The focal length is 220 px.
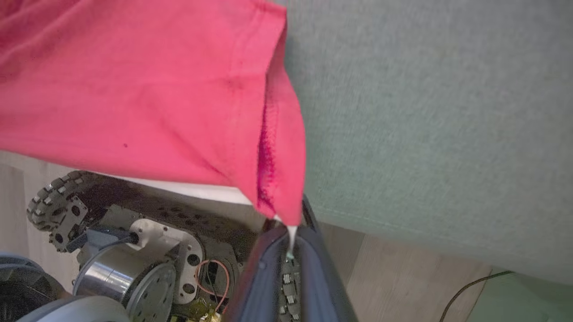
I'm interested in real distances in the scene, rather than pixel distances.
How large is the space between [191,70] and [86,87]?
0.095 m

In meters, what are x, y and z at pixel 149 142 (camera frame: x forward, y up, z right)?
(0.152, 0.011, -0.094)

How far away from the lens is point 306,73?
0.154 m

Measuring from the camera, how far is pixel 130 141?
6.10 inches

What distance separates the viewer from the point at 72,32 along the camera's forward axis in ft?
0.568

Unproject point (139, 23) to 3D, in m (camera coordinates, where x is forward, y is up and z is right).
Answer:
(0.161, 0.101, -0.110)

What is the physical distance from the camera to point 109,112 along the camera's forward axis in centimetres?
16.2

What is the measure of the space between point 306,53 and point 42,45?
21.9 centimetres

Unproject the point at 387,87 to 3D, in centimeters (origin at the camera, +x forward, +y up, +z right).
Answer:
(14.1, 4.5, 6.4)

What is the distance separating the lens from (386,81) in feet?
0.461

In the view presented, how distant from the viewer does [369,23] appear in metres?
0.139

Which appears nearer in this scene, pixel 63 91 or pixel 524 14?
pixel 524 14

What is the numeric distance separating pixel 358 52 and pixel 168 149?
0.459 feet

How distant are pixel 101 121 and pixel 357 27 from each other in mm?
193

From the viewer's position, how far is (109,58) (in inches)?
6.57

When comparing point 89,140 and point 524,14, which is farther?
point 89,140

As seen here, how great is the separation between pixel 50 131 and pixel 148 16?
0.120 meters

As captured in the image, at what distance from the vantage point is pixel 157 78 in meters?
0.157

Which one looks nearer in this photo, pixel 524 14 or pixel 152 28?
pixel 524 14

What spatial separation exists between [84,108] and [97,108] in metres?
0.013

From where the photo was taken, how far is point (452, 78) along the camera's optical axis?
0.432 feet
